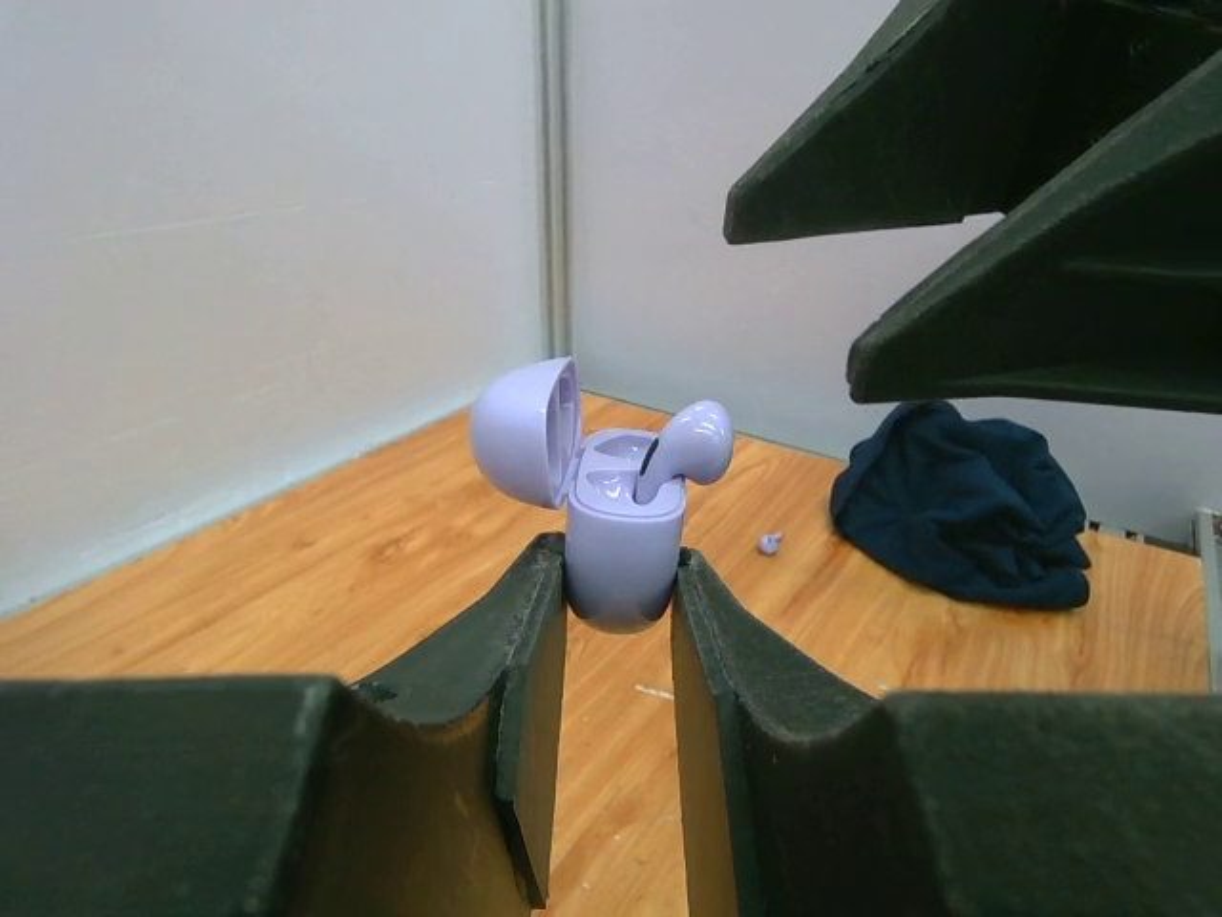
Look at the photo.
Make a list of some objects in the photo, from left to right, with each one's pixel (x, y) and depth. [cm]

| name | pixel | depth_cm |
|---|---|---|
| lavender wireless earbud | [621, 491] | 12.5 |
| dark blue cloth | [957, 507] | 56.4 |

